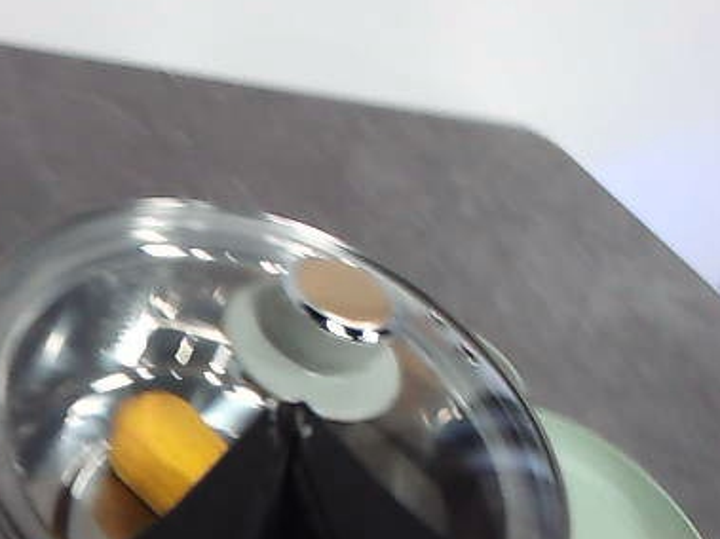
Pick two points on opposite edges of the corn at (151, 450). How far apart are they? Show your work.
Physical size ≈ 4.2 cm
Opposite edges: (122, 480), (193, 409)
Size in pixels = √((193 − 122)² + (480 − 409)²) = 100 px
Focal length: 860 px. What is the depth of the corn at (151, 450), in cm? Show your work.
Distance from the camera = focal length × physical size / size in pixels = 860 × 4.2 / 100 = 36.1 cm
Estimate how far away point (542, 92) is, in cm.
107.8
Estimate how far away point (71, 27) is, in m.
0.775
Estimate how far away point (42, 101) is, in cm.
70.3
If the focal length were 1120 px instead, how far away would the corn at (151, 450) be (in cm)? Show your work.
Distance from the camera = focal length × physical size / size in pixels = 1120 × 4.2 / 100 = 47.0 cm
